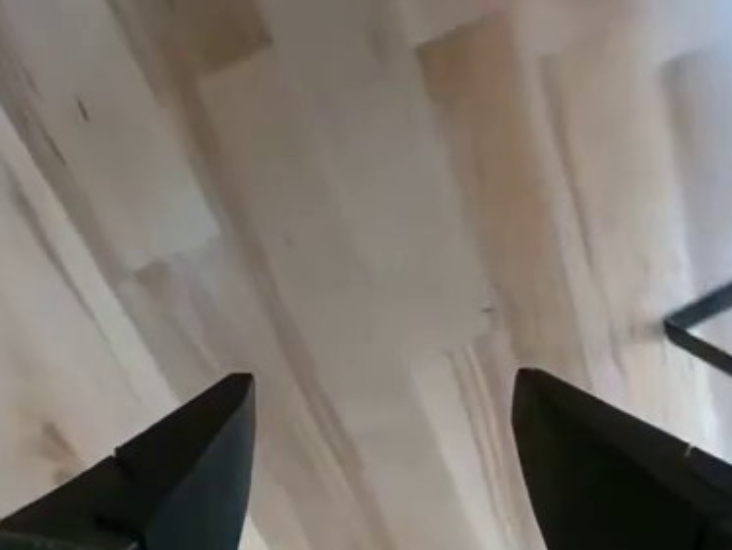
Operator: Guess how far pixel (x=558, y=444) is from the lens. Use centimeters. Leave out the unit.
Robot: 8.8
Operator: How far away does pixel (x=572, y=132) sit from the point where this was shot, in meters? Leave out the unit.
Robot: 0.253
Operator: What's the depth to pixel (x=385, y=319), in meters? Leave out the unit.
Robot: 0.256
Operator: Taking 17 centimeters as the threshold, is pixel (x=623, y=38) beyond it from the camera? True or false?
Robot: true
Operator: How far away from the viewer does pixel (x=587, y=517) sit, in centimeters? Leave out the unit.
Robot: 8.1
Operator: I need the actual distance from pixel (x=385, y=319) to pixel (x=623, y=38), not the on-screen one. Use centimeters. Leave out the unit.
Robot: 13.9
